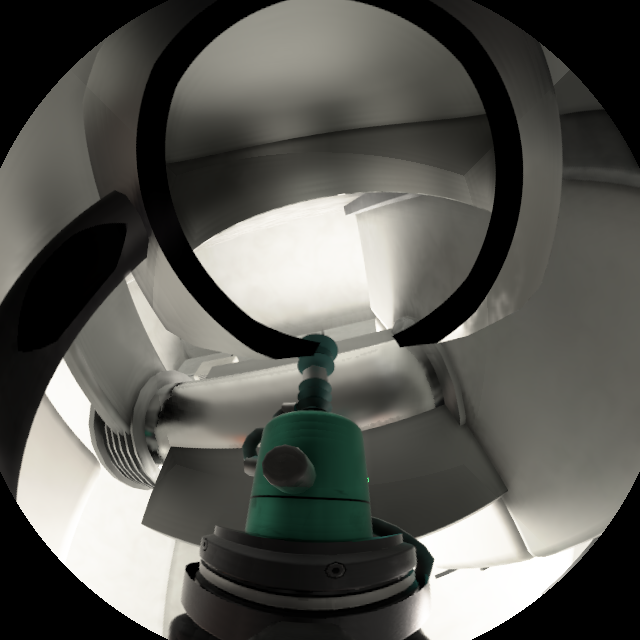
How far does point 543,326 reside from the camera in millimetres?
98

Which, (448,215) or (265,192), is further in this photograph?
(448,215)

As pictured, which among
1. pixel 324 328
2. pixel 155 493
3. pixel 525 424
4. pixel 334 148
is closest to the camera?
pixel 334 148

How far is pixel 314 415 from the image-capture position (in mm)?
65

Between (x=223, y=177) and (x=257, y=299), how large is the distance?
8.982 ft

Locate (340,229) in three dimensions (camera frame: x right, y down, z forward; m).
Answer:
(0.248, -1.097, 2.422)

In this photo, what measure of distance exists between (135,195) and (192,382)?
1.598ft

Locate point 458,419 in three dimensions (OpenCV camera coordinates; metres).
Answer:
(0.192, 0.138, 0.230)

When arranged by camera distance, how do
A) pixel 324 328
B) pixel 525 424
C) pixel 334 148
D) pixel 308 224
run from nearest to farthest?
1. pixel 334 148
2. pixel 525 424
3. pixel 308 224
4. pixel 324 328

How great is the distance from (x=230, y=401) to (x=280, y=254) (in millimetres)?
2390

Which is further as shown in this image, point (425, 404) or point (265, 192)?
point (425, 404)

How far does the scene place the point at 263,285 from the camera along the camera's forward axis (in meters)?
2.629

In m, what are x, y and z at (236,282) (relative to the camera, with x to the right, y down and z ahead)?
(-1.077, -0.483, 2.581)

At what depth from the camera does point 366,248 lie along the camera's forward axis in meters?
0.572

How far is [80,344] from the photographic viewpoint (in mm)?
200

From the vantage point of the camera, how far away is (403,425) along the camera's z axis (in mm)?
261

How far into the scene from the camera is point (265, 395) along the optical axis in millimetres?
320

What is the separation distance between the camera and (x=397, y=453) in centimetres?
22.3

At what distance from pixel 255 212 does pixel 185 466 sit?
37.5 centimetres

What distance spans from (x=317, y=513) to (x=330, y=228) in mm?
2640

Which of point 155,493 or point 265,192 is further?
point 155,493

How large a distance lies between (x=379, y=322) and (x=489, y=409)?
1.712 feet

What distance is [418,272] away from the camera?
1.008ft
